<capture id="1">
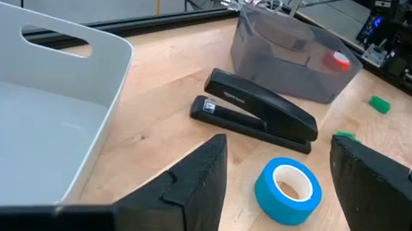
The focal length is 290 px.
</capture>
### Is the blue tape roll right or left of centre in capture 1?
Right.

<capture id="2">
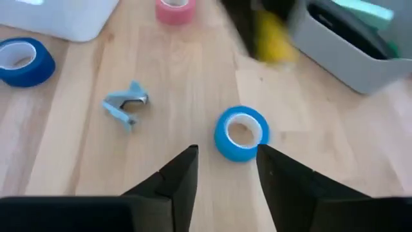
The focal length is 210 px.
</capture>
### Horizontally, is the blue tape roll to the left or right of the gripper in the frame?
Left.

